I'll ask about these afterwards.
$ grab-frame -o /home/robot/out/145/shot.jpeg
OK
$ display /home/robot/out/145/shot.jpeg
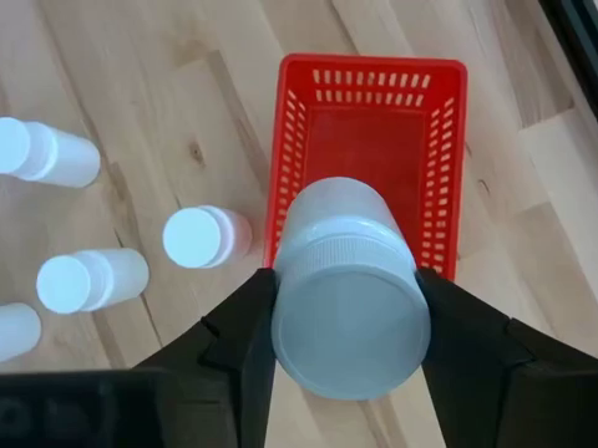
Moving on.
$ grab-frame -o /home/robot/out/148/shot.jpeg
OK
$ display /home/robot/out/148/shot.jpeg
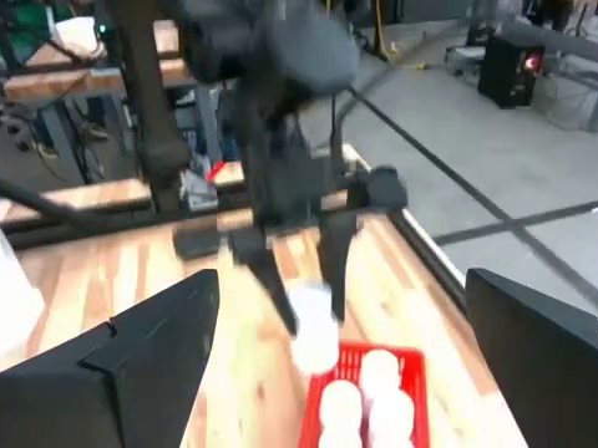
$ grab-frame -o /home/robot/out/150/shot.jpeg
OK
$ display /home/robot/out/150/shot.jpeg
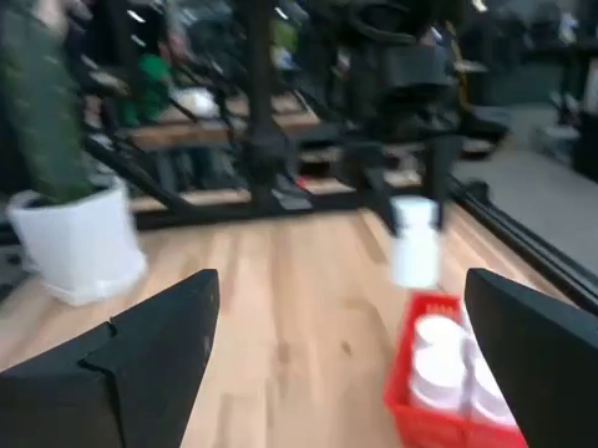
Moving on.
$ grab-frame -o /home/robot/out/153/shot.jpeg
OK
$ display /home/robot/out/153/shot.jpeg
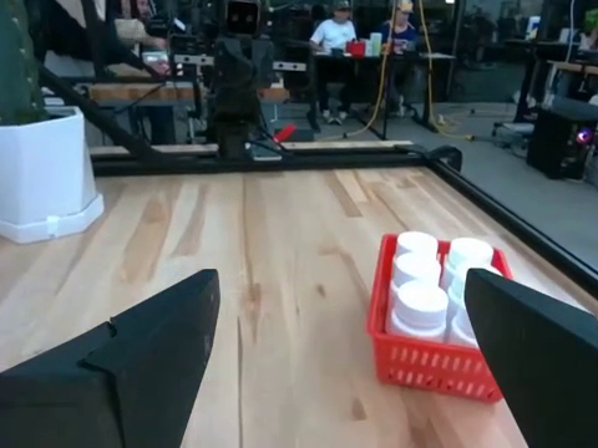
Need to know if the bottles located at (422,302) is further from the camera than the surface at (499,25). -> No
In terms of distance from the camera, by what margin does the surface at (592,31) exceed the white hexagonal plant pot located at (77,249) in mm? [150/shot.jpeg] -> 3010 millimetres
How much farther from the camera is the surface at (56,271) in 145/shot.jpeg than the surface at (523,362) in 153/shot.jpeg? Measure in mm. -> 170 millimetres
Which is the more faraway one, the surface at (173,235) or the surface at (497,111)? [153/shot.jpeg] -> The surface at (497,111)
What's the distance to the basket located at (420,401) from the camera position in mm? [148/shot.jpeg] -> 387 millimetres
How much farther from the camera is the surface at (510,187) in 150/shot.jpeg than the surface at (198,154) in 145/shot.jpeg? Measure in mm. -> 2825 millimetres
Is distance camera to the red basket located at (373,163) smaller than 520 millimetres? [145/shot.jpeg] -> Yes
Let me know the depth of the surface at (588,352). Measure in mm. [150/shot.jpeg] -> 64 millimetres
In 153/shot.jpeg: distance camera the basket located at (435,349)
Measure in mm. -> 271 millimetres
